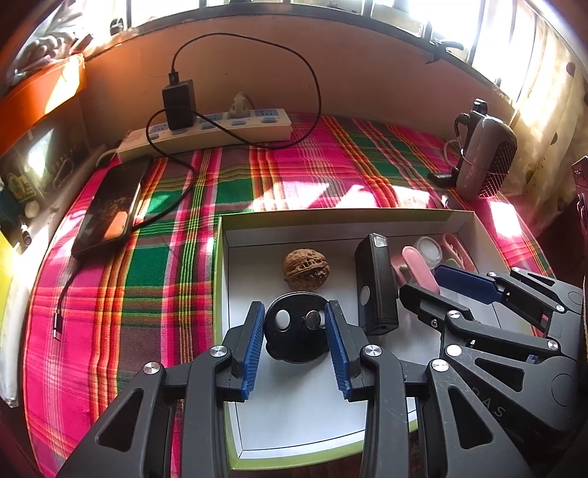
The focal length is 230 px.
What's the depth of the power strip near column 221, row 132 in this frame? Roughly 25.4 cm
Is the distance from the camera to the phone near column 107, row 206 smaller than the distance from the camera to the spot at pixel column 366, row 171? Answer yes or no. Yes
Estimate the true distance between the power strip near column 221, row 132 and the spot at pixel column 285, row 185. Roughly 12.7 cm
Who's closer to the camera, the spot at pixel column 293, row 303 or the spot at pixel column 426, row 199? The spot at pixel column 293, row 303
